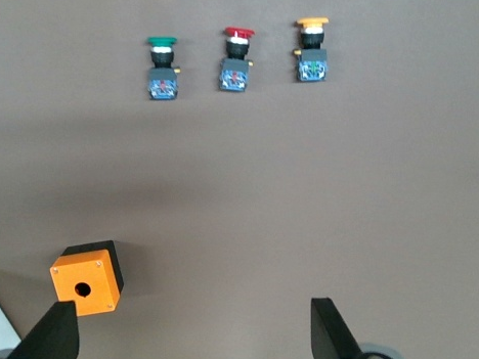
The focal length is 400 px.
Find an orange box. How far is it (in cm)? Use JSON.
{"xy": [88, 276], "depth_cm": 52.5}
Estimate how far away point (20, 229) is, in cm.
57.4
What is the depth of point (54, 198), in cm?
56.4
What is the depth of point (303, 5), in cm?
50.7
